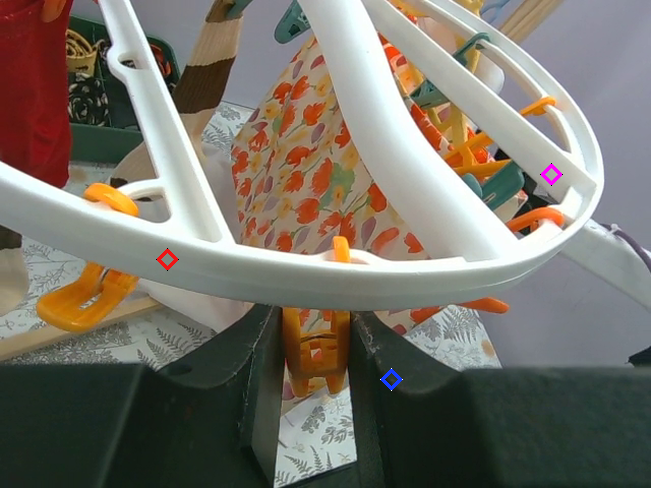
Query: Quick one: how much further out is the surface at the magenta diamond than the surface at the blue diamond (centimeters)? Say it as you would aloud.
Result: eleven centimetres
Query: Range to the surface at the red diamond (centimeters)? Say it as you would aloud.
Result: nine centimetres
